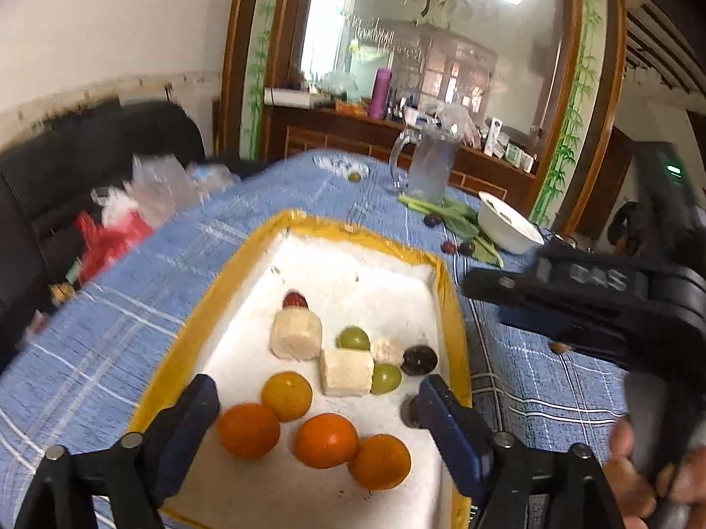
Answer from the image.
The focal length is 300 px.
<question>Determine whether the cut pale chunk near [296, 329] is wider than 80 millimetres. (yes/no)</question>
<answer>no</answer>
<question>distance from the orange near [326, 441] to the yellow-rimmed tray near [272, 505]? Report lengths in mm.</question>
<answer>52</answer>
<question>Who is nearer to the camera, the cut pale chunk near [296, 329] or the orange near [326, 441]?</question>
<answer>orange</answer>
